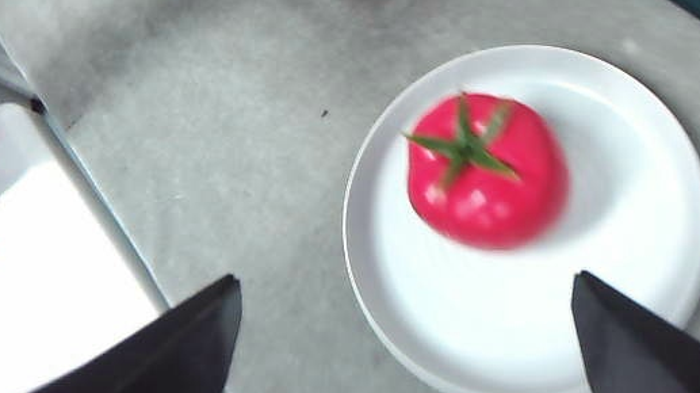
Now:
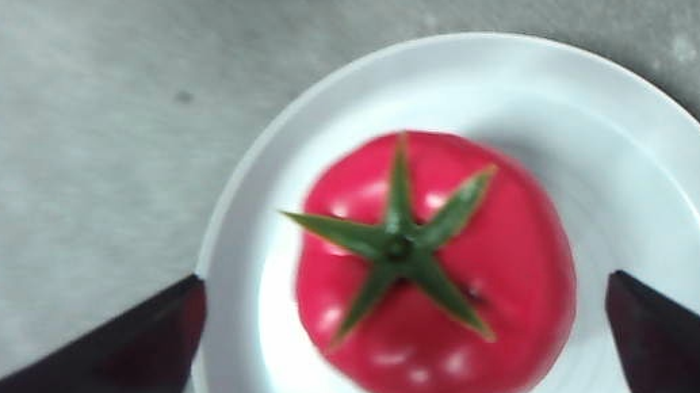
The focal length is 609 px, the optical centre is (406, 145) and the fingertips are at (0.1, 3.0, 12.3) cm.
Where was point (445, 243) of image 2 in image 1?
[491, 143]
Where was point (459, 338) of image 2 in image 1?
[503, 188]
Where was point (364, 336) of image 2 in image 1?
[450, 198]
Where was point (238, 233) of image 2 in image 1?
[366, 183]
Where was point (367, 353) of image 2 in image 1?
[452, 208]
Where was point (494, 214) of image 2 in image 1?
[517, 128]
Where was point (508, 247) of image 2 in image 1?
[526, 142]
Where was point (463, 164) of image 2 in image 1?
[497, 103]
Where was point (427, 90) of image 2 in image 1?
[475, 85]
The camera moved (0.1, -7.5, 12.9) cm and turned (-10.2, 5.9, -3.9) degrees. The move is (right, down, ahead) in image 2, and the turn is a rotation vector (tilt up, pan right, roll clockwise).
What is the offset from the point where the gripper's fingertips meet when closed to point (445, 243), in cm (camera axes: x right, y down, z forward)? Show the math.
Match in image 1: (491, 143)
Lens distortion: small
Corrected for the turn = (491, 143) rotated by (10.2, -5.9, 3.9) degrees = (432, 38)
Disparity in y = 38 - 243 = -205 px
Pixels from centre = 38 - 145 = -107 px
Depth = (focal length * move down - pixels from centre * move ahead) / disparity = (609 * (-7.5) - (-107) * 12.9) / (-205) = (-4567.5 - (-1380.3)) / (-205) = -3187.2 / (-205) = 15.5 cm
Right of the camera = (x - centre x) * depth / focal length = (445 - 406) * 15.5 / 609 = 1.0 cm
Down from the camera = (y - centre y) * depth / focal length = (243 - 145) * 15.5 / 609 = 2.5 cm
Offset = (right, down, depth) - fingertips = (1.0, 2.5, 15.5) - (0.1, 3.0, 12.3) = (0.9, -0.5, 3.2) cm
Would the fingertips close on that exact spot? no
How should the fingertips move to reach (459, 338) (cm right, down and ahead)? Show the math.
Match in image 1: (503, 188)
Lens distortion: small
Corrected for the turn = (503, 188) rotated by (10.2, -5.9, 3.9) degrees = (440, 84)
Disparity in y = 84 - 338 = -254 px
Pixels from centre = 84 - 145 = -61 px
Depth = (focal length * move down - pixels from centre * move ahead) / disparity = (609 * (-7.5) - (-61) * 12.9) / (-254) = (-4567.5 - (-786.9)) / (-254) = -3780.6 / (-254) = 14.9 cm
Right of the camera = (x - centre x) * depth / focal length = (459 - 406) * 14.9 / 609 = 1.3 cm
Down from the camera = (y - centre y) * depth / focal length = (338 - 145) * 14.9 / 609 = 4.7 cm
Offset = (right, down, depth) - fingertips = (1.3, 4.7, 14.9) - (0.1, 3.0, 12.3) = (1.2, 1.7, 2.6) cm
Would the fingertips close on that exact spot? no
